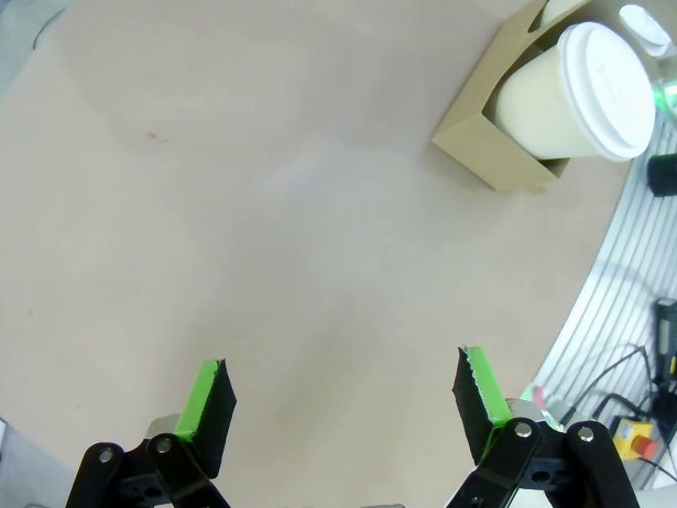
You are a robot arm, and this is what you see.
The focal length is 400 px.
What depth does the camera see the lidded cup at (575, 94) at?
1: 184 millimetres
2: 116 millimetres
1: 184 millimetres
Can you estimate how far the point at (475, 272) is from the lidded cup at (575, 94)?
1: 199 millimetres
2: 51 millimetres
3: 101 millimetres
1: 199 millimetres
Is the separation between the point at (46, 327) and the camera under 500 millimetres?
1: No
2: Yes
2: Yes
What depth would a depth sensor at the camera report for the point at (416, 140)?
1: 336 millimetres
2: 183 millimetres
3: 619 millimetres
1: 336 millimetres
Give me the range from the camera to the carrier at (486, 154).
1: 182 millimetres
2: 295 millimetres
2: 295 millimetres
